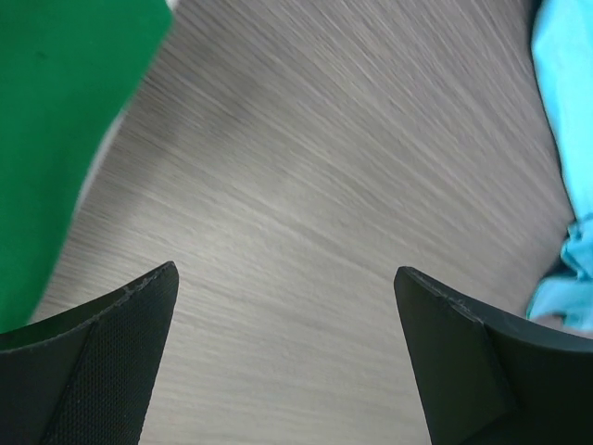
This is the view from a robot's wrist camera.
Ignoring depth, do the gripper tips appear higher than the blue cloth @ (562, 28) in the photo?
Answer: no
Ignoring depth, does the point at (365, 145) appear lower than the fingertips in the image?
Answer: no
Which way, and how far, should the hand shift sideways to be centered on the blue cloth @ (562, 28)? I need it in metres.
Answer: right 0.208m
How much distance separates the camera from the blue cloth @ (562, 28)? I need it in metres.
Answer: around 0.275m
